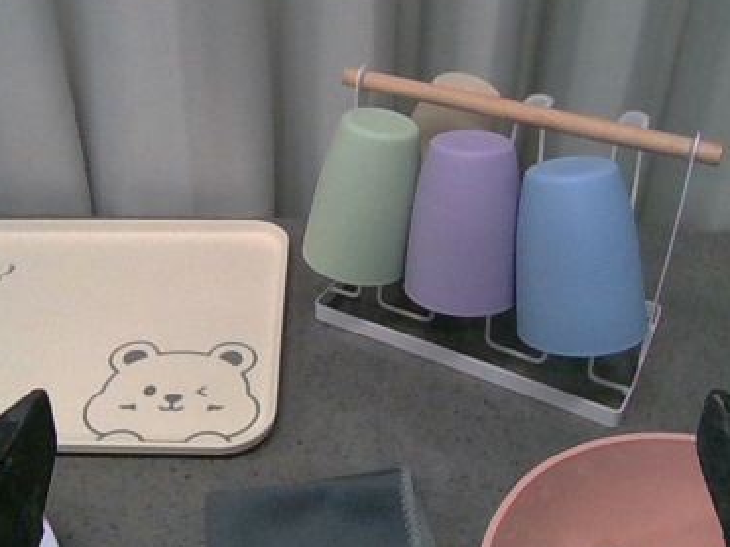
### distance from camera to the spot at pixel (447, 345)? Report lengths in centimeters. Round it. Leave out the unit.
57

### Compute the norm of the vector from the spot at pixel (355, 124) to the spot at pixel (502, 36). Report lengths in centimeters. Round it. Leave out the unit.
21

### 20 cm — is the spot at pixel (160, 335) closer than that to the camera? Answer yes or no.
No

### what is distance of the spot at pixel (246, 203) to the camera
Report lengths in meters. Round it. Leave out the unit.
0.74

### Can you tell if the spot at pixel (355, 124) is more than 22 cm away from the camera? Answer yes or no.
Yes

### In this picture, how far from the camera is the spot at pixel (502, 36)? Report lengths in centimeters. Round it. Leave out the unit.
66

